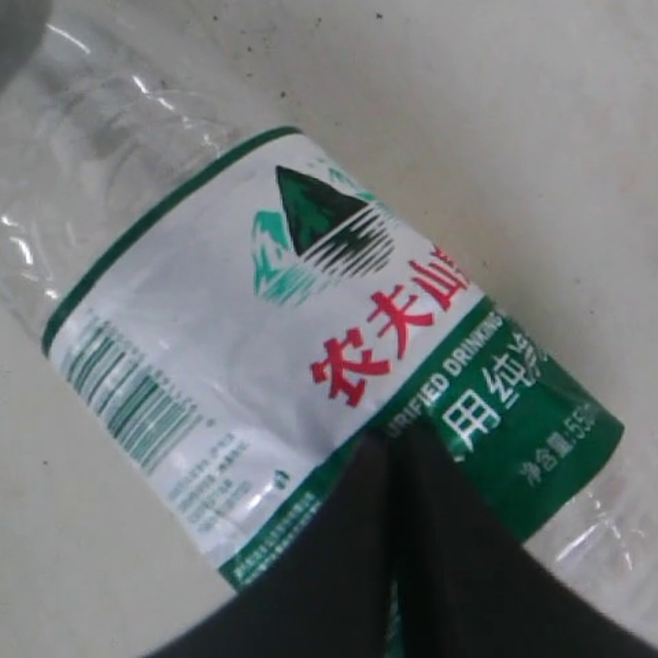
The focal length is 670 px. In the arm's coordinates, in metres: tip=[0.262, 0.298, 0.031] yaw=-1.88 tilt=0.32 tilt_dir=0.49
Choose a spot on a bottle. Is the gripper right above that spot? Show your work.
Bottle: at (243, 311)
Spot straight below the gripper: (440, 410)
Offset right in the picture ≈ -0.027 m
Offset up in the picture ≈ 0.029 m
Picture right, in the arm's axes = (cos(yaw), sin(yaw)) = (cos(-1.88), sin(-1.88)) = (-0.304, -0.953)
Picture up, in the arm's axes = (-sin(yaw), cos(yaw)) = (0.953, -0.304)
Move = offset right × picture right + offset up × picture up = -0.027 × (-0.304, -0.953) + 0.029 × (0.953, -0.304) = (0.036, 0.017) m
Goal = tip + move = (0.262, 0.298) + (0.036, 0.017) = (0.298, 0.315) m
Length of the move = √(0.036² + 0.017²) = 0.040 m
Lined up (within 0.02 m)? 0.040 ≥ 0.02, so no
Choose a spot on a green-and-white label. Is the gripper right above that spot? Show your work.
Green-and-white label: at (270, 318)
Spot straight below the gripper: (440, 410)
Offset right in the picture ≈ -0.022 m
Offset up in the picture ≈ 0.029 m
Picture right, in the arm's axes = (cos(yaw), sin(yaw)) = (cos(-1.88), sin(-1.88)) = (-0.304, -0.953)
Picture up, in the arm's axes = (-sin(yaw), cos(yaw)) = (0.953, -0.304)
Move = offset right × picture right + offset up × picture up = -0.022 × (-0.304, -0.953) + 0.029 × (0.953, -0.304) = (0.034, 0.012) m
Goal = tip + move = (0.262, 0.298) + (0.034, 0.012) = (0.296, 0.310) m
Length of the move = √(0.034² + 0.012²) = 0.036 m
Lined up (within 0.02 m)? 0.036 ≥ 0.02, so no
